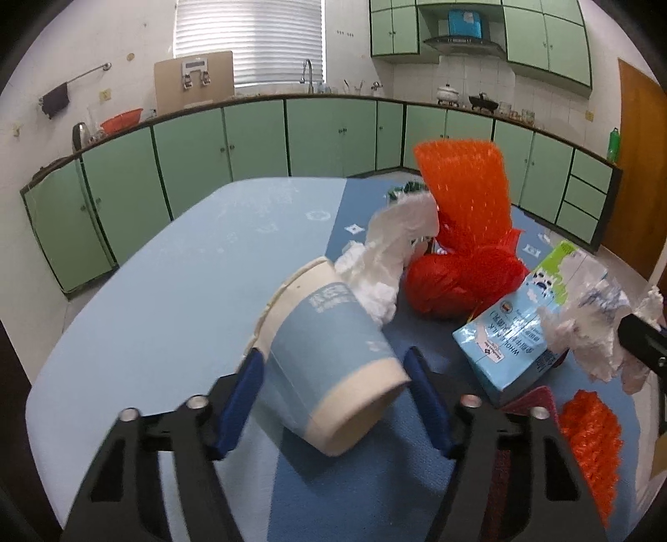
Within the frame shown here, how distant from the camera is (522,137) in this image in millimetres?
1338

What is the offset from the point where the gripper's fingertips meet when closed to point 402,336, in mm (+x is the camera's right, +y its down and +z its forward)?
(48, 2, 39)

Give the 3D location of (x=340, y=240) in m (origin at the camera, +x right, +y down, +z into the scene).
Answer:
(0.008, -0.047, 0.275)

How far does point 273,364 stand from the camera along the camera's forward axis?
0.111 meters

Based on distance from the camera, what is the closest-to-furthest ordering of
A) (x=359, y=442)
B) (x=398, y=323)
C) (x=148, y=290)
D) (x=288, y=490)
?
(x=288, y=490) → (x=359, y=442) → (x=398, y=323) → (x=148, y=290)

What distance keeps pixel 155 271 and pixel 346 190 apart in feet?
1.021

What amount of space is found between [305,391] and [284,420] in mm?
26

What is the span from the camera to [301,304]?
114 mm

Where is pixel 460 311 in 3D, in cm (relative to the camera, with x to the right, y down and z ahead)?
(8.5, 1.9, 15.6)

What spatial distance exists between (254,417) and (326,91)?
2.630 m

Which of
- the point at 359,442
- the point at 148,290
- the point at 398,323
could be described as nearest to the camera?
the point at 359,442

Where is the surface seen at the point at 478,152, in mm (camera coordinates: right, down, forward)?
(85, -77, 118)

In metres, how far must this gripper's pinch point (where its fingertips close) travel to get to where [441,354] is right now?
0.079

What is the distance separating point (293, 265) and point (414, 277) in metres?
0.119

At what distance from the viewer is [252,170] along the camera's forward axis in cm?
147.8

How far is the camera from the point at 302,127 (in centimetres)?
152.4

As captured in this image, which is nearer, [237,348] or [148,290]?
[237,348]

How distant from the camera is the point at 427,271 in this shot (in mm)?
159

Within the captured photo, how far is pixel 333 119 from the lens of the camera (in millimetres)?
1632

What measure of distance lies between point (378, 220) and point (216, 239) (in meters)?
0.219

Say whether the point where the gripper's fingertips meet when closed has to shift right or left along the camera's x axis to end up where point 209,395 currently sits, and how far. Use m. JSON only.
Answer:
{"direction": "left", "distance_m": 0.043}

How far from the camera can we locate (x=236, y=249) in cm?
26.8

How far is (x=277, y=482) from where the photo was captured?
9.7cm

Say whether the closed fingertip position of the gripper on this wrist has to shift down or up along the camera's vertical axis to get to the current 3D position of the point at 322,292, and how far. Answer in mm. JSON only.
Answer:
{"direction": "up", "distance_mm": 31}

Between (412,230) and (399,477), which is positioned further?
(412,230)

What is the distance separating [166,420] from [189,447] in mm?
20

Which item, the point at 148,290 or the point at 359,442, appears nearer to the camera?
the point at 359,442
